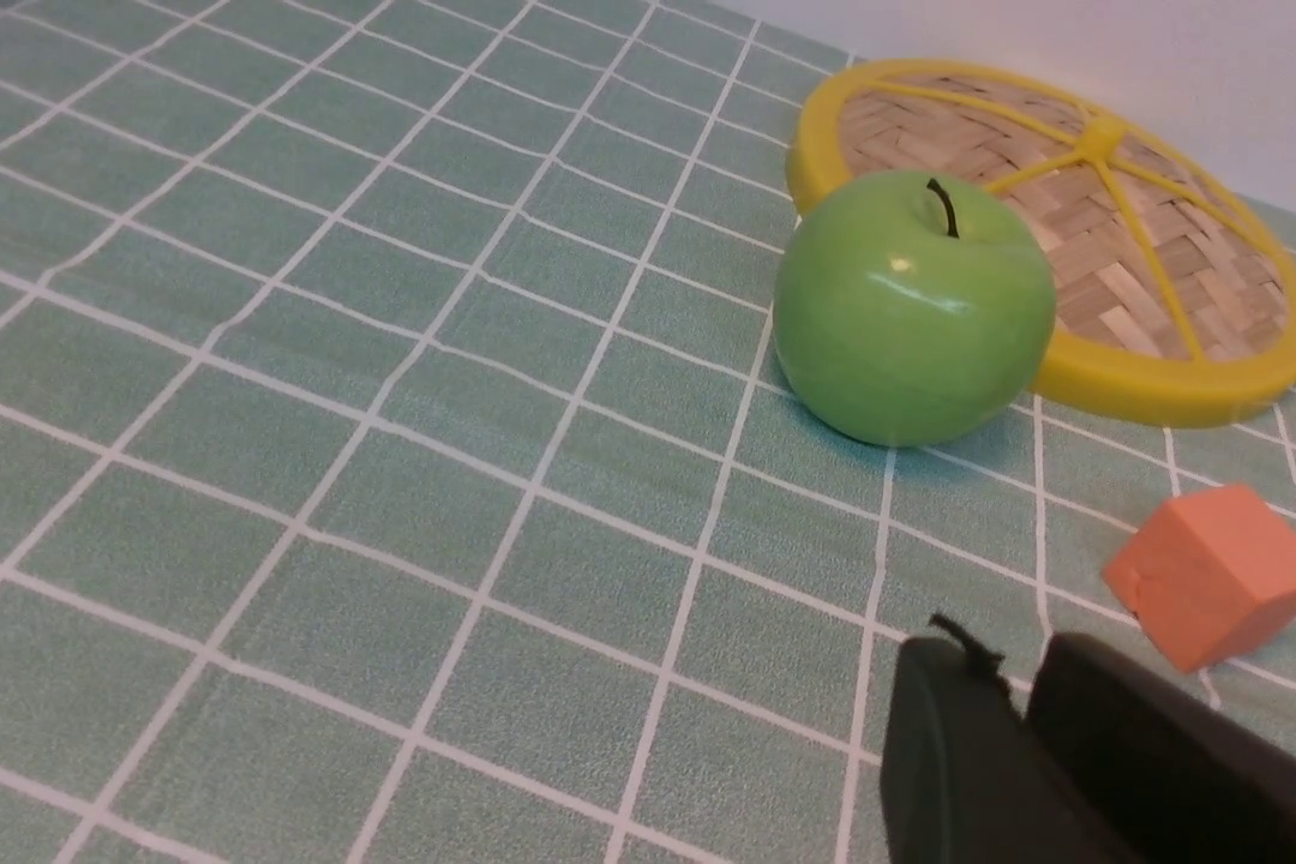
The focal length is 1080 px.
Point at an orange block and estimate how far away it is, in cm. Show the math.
Location: (1213, 574)
Opposite edges: (1147, 635), (1278, 515)
Size in the image = sqrt((1278 - 1147)^2 + (635 - 515)^2) = 178 px
Actual size: about 4.8 cm
Depth = focal length * actual size / size in the image = 1080 * 4.8 / 178 = 29.1 cm
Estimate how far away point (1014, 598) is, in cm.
30.3
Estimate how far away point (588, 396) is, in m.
0.315
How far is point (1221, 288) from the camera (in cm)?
40.8
